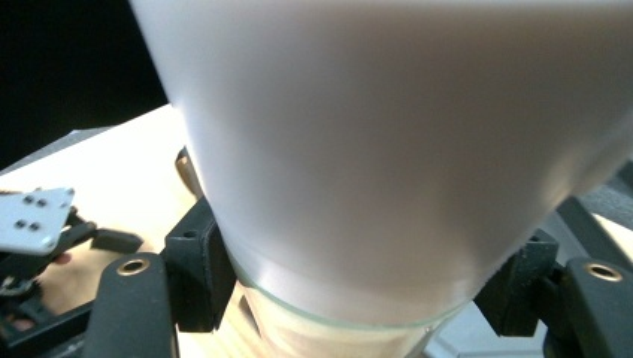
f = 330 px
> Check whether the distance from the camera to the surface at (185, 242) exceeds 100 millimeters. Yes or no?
No
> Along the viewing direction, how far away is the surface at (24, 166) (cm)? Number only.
37.1
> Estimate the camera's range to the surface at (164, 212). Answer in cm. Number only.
32.8
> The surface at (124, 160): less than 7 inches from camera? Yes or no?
No
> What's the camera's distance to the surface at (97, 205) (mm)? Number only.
332
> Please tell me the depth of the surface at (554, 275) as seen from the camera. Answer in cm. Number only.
6.8
